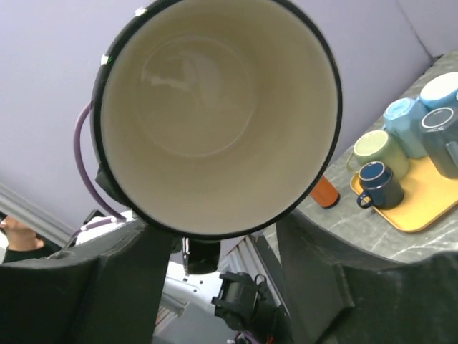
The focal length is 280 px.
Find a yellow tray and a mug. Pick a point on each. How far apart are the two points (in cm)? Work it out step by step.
Yellow tray: pixel (431, 193), depth ≈ 50.8 cm
Mug: pixel (382, 193), depth ≈ 52.9 cm
Offset in the image plane ≈ 8.0 cm
Depth offset = 52.9 - 50.8 = 2.1 cm
Straight-line distance = sqrt(offset in the image plane^2 + depth offset^2) = sqrt(8.0^2 + 2.1^2) = 8.3 cm
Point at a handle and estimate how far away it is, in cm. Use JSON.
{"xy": [365, 204], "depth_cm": 57.1}
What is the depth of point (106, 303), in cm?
7.3
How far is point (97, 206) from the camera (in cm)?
72.7
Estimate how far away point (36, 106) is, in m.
0.634
